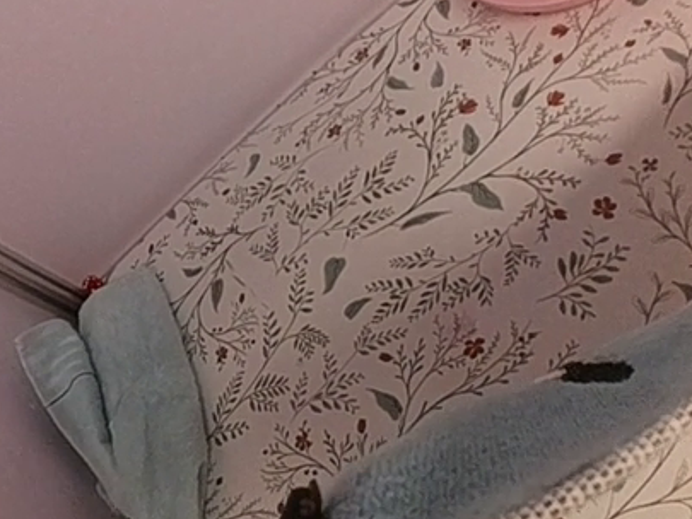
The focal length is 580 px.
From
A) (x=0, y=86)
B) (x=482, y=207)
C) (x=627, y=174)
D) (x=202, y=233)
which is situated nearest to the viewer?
(x=627, y=174)

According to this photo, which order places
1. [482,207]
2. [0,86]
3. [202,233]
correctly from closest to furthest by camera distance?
[482,207], [0,86], [202,233]

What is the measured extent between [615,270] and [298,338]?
0.24 meters

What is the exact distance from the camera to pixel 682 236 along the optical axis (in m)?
0.33

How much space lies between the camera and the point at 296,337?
1.466 ft

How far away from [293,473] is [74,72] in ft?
1.27

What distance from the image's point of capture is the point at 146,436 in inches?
16.75

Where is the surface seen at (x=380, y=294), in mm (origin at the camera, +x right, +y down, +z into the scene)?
(25, 26, 424)

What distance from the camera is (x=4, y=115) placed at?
1.507ft

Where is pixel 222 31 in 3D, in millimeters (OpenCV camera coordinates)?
(-118, -216, 517)

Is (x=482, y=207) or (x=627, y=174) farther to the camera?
(x=482, y=207)

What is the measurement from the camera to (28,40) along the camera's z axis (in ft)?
1.40

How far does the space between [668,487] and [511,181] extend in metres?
0.23

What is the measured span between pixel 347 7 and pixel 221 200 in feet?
0.78

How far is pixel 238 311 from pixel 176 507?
17.1cm

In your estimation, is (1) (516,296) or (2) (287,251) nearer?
(1) (516,296)

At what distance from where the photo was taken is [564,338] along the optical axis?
34.4cm

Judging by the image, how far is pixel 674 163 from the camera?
34.9 cm

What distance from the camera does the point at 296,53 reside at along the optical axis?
57.2cm

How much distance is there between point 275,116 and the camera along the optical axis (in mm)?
574

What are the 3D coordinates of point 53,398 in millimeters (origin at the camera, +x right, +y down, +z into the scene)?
(-254, 126, 459)

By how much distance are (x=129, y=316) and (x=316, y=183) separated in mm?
213

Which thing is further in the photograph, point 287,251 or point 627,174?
point 287,251
